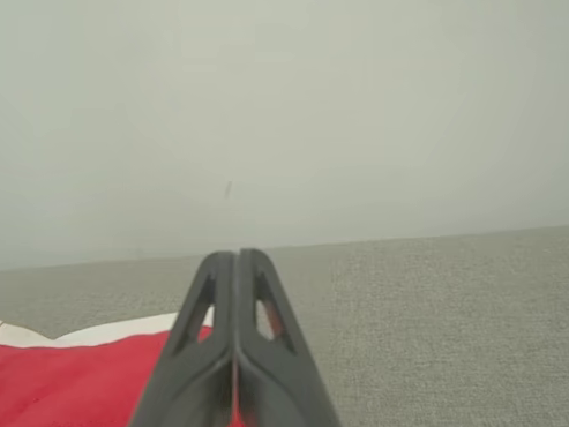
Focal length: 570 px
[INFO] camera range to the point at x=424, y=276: 0.377 m
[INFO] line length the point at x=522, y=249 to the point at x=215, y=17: 0.342 m
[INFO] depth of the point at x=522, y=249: 0.398 m
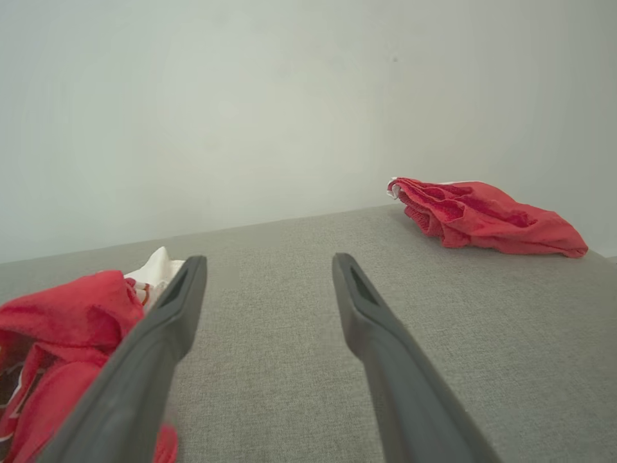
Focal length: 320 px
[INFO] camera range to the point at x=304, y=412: 0.195 m
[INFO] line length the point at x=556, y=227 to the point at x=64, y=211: 0.777 m
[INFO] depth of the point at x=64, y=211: 0.591 m
